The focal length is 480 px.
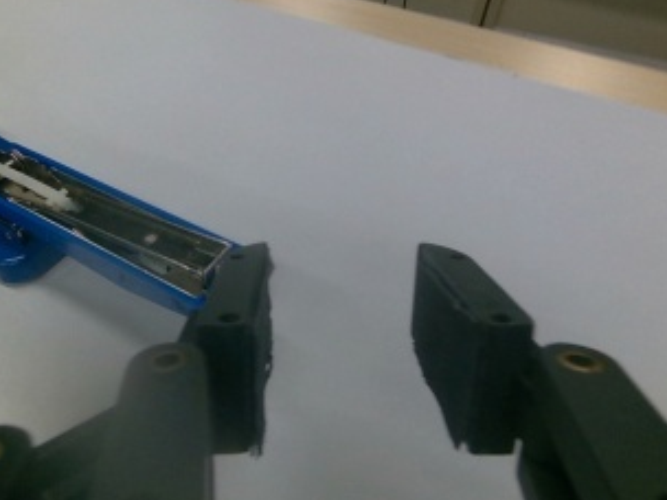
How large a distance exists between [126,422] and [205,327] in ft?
0.061

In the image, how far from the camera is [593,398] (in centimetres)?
6.3

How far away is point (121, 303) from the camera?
167mm

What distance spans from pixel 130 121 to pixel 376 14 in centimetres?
23.9

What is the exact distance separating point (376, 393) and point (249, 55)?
0.224m

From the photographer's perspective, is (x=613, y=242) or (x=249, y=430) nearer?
(x=249, y=430)

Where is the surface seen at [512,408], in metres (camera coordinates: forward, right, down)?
(0.075, 0.027, 0.024)

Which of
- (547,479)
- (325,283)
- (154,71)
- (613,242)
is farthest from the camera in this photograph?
(154,71)

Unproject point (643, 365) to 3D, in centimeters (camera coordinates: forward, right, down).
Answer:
(16.9, 10.5, 3.9)

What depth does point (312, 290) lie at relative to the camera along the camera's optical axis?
17.8 centimetres

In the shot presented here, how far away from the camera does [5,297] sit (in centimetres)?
16.4

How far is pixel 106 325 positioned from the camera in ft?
0.527

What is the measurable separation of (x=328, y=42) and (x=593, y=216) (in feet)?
0.622

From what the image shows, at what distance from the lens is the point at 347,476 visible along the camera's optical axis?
136 millimetres

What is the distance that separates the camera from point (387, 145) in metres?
0.240

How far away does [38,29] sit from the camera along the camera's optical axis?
29.6cm

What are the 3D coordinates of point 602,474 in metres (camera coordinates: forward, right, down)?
(0.052, 0.028, 0.024)

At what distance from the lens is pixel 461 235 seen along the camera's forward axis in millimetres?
203

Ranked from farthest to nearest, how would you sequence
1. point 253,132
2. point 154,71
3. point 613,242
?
point 154,71 > point 253,132 > point 613,242

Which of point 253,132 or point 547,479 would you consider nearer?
point 547,479

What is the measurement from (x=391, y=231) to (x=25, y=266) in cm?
14.1

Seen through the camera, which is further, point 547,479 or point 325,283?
point 325,283

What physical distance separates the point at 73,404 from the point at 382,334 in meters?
0.103
